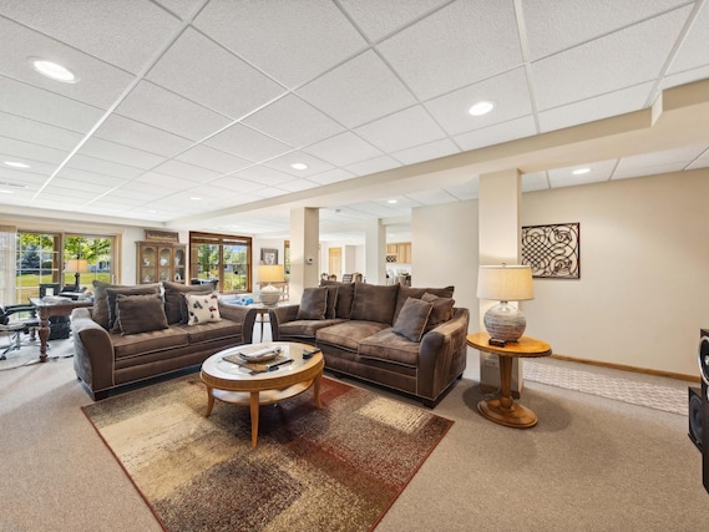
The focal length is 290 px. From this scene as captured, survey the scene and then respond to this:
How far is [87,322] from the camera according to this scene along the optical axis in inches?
116

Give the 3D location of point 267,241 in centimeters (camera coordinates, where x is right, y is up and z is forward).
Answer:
(-320, 91, 1058)

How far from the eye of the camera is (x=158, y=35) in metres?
1.45

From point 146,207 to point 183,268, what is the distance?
2.83 meters

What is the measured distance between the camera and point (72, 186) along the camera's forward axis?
161 inches

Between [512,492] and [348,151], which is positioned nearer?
[512,492]

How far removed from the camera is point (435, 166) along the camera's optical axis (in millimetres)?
3139

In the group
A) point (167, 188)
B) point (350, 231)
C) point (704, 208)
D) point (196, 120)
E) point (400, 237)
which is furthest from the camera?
point (400, 237)

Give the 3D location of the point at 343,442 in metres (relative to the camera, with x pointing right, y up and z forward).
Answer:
(-0.08, -1.26, 2.07)

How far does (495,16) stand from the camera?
4.47 ft

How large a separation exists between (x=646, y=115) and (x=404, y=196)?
2832 millimetres

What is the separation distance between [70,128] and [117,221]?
533cm

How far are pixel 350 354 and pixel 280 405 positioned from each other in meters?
0.88

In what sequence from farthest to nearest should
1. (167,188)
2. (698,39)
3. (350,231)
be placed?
(350,231) → (167,188) → (698,39)

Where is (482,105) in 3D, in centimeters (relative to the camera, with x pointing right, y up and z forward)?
(92, 115, 209)

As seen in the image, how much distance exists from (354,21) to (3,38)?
177 centimetres

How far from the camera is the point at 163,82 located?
6.00 ft

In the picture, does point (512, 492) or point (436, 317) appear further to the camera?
point (436, 317)

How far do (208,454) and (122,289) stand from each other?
256 centimetres

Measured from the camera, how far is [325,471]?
5.86 ft

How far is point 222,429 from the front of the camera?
2.22 meters

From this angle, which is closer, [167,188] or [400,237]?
[167,188]

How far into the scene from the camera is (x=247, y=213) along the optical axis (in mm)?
5726
